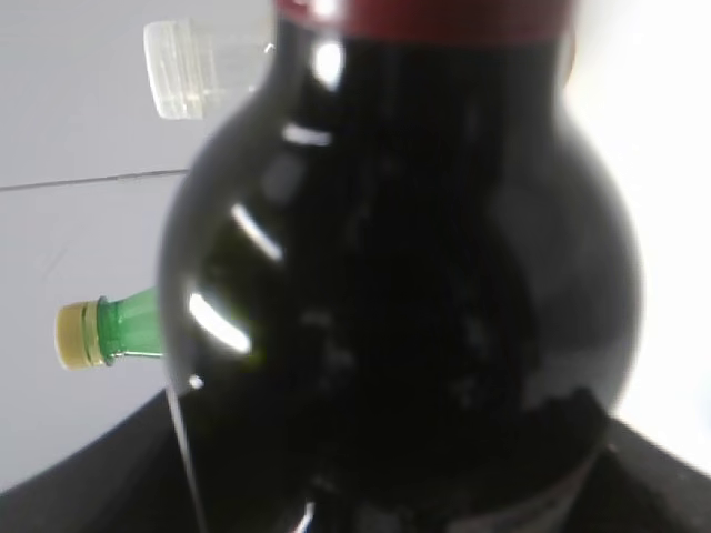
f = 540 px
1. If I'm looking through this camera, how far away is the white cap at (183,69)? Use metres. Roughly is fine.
About 0.23 m from the camera.
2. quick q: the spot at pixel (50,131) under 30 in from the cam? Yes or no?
Yes
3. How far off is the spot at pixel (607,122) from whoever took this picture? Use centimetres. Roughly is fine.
Roughly 22 cm.
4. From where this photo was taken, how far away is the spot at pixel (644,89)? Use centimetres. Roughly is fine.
It's roughly 20 cm from the lens.
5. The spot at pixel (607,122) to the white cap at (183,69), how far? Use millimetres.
Just about 176 mm.
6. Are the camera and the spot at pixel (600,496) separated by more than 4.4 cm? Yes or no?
Yes
